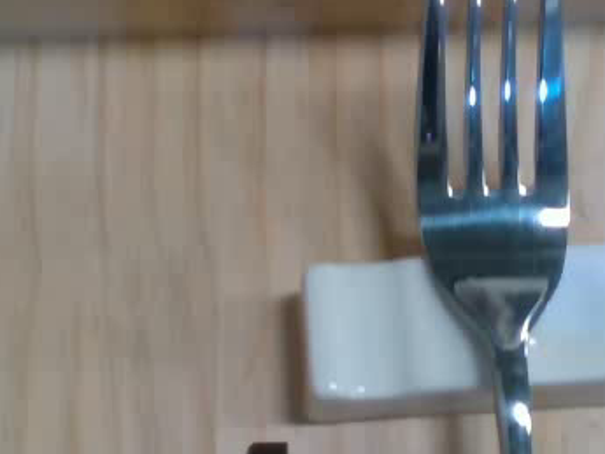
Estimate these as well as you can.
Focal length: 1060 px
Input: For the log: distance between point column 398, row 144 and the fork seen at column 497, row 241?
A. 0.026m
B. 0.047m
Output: B.
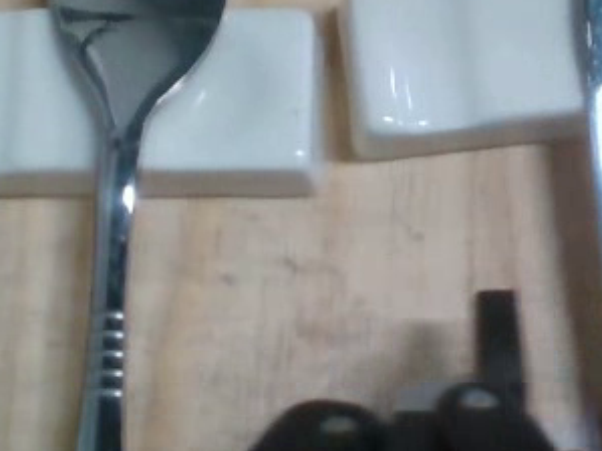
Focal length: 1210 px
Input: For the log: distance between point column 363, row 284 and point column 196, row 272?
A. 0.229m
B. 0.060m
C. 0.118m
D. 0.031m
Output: D.
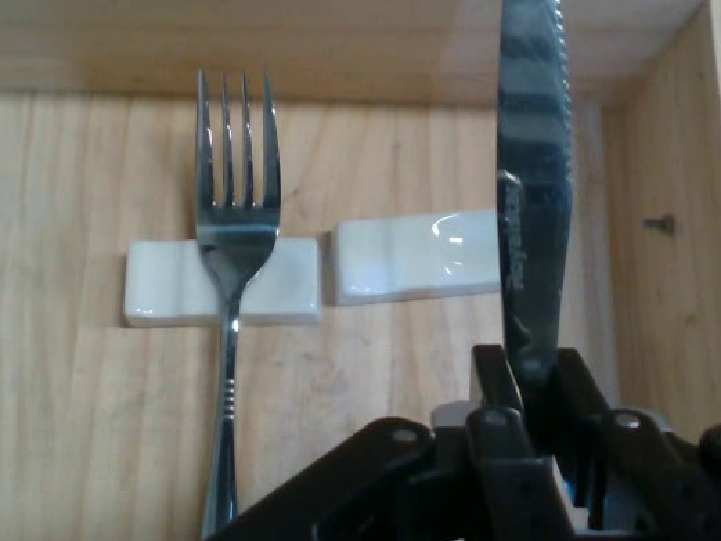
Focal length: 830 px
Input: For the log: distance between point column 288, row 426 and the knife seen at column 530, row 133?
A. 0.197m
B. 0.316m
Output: A.
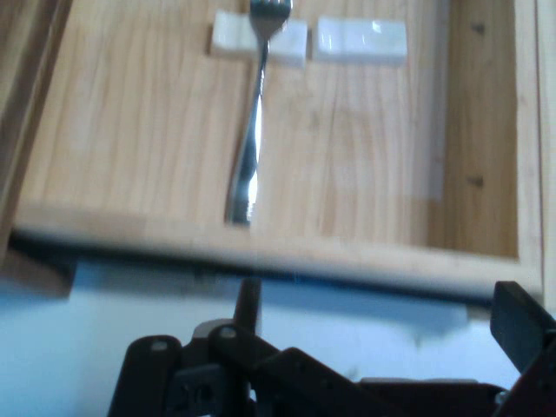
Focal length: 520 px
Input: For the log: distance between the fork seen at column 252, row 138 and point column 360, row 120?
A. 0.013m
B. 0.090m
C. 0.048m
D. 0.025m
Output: B.
